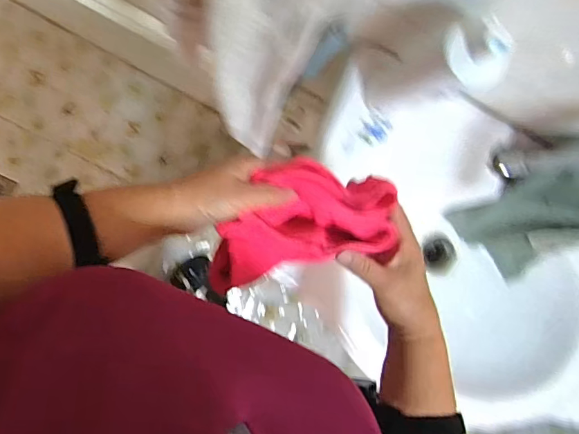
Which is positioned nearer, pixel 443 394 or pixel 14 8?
pixel 443 394

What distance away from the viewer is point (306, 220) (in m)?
0.46

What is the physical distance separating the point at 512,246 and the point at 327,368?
0.51m

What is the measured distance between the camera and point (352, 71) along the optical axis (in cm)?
64.7

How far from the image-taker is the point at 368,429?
0.31 metres

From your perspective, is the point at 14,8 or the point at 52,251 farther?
the point at 14,8

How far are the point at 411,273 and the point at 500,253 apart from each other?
0.43 meters

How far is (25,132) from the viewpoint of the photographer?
1.20m

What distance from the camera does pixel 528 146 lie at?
67.0 cm

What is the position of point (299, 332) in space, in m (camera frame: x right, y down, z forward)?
(0.024, 0.346, 1.424)

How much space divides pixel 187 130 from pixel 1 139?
510 mm

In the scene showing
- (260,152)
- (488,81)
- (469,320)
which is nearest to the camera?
(260,152)

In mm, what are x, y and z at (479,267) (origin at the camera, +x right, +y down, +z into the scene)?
(322, 85, 852)

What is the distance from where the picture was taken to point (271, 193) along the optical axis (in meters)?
0.43

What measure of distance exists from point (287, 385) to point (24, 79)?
127.1 cm

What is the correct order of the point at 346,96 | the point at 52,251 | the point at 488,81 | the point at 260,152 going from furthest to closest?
the point at 346,96, the point at 488,81, the point at 260,152, the point at 52,251

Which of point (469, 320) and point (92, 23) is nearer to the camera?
point (469, 320)

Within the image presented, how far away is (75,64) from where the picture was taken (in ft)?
4.06

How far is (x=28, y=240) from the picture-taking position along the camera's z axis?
32.2 centimetres

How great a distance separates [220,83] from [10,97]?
3.600 feet

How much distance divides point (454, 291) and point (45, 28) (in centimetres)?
122.4

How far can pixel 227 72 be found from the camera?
0.37 meters

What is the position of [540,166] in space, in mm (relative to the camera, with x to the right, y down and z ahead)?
(330, -69, 662)
